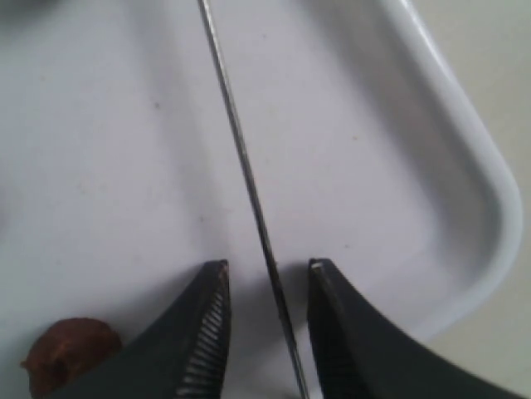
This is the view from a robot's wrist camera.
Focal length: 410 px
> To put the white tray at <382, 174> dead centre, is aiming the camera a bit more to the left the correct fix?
No
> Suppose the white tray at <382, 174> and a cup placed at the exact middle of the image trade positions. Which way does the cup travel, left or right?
Right
